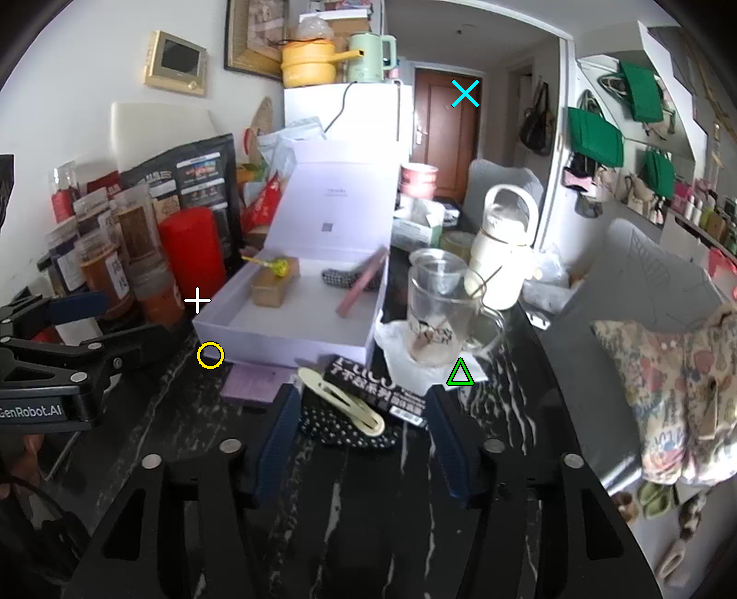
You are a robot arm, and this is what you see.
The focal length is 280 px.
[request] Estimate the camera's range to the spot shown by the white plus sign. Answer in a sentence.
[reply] The spot shown by the white plus sign sits 42.3 centimeters from the camera.
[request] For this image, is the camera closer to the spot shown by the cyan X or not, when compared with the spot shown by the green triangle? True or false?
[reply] False.
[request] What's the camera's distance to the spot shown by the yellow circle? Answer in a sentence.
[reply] The camera sees the spot shown by the yellow circle at a depth of 33.7 centimeters.
